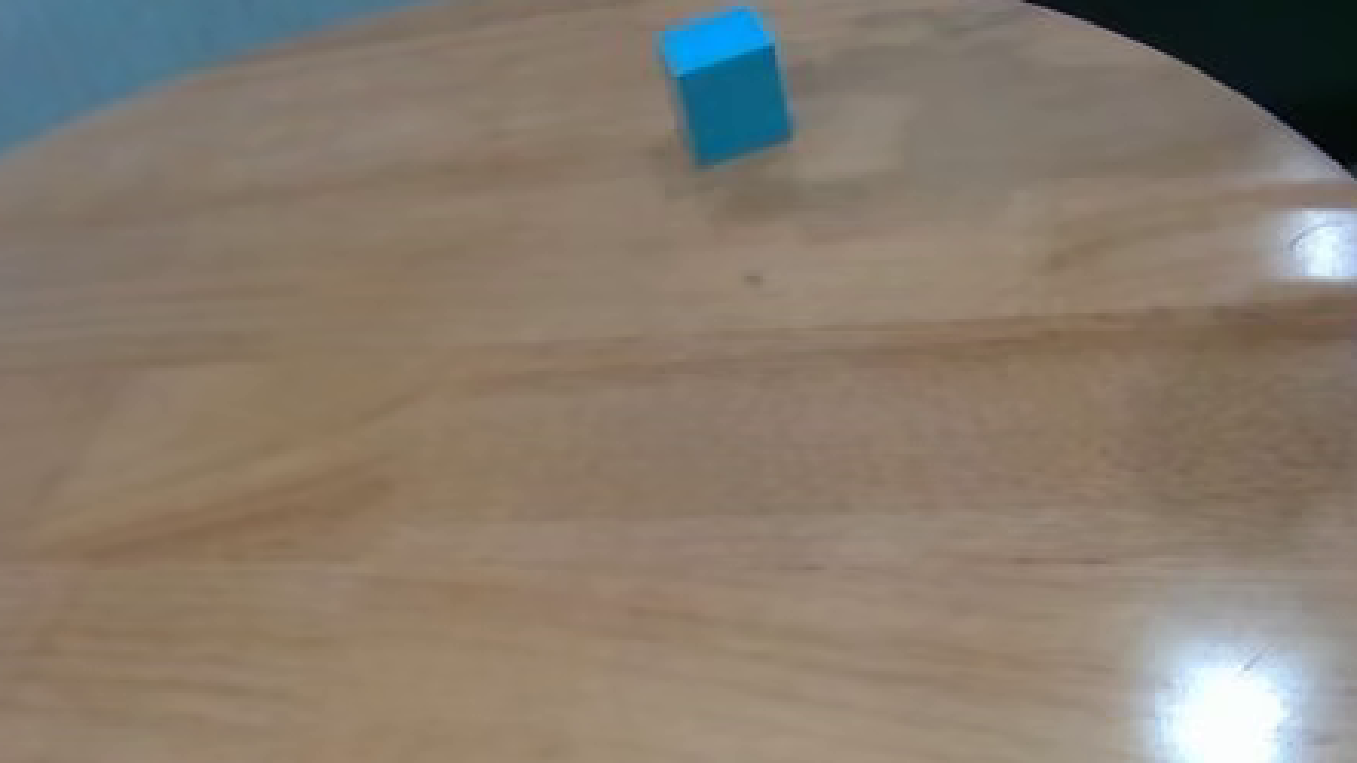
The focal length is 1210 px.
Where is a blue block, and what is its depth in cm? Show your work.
Location: (730, 99)
Endpoints: (710, 21), (745, 151)
Apparent span = sqrt((745 - 710)^2 + (151 - 21)^2) = 135 px
True span ≈ 3.8 cm
Depth = focal length * true span / apparent span = 1210 * 3.8 / 135 = 34.1 cm
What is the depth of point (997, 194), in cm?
31.4
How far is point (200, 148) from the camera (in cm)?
45.2
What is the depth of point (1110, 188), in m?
0.305
